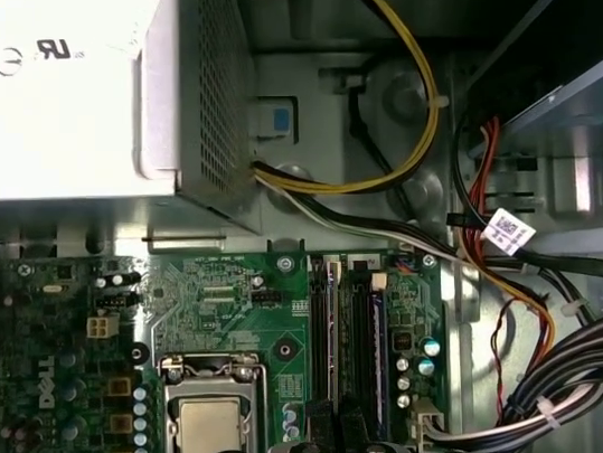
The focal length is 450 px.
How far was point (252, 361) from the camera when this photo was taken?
8.51 inches

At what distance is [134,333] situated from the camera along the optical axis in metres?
0.222

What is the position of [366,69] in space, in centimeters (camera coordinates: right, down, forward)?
(3.5, -8.4, 24.1)

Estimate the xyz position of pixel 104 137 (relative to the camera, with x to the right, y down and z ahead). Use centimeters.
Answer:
(-3.8, -1.7, 8.6)

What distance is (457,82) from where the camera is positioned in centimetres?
23.6

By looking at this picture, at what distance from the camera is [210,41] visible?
4.77 inches

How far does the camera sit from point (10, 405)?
8.66 inches

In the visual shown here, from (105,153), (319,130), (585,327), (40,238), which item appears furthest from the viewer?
(319,130)

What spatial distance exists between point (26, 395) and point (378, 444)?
0.194m

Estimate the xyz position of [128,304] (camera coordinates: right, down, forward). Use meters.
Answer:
(-0.087, 0.040, 0.223)

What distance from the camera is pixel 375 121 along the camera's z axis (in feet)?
0.789

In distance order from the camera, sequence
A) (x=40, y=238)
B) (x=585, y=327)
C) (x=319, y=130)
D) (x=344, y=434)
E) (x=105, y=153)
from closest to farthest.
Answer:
(x=105, y=153)
(x=344, y=434)
(x=585, y=327)
(x=40, y=238)
(x=319, y=130)

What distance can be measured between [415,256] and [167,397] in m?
0.141

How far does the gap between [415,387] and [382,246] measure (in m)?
0.071

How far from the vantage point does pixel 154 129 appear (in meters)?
0.086

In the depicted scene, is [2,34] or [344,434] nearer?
[2,34]

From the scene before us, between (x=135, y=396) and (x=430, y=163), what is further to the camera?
(x=430, y=163)

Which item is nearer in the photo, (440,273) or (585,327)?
(585,327)

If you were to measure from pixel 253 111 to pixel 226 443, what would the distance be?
16.4 centimetres

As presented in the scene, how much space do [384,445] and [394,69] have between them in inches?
7.64

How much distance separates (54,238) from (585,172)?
0.907ft

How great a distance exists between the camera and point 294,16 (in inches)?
8.09

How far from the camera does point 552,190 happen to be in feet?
0.763
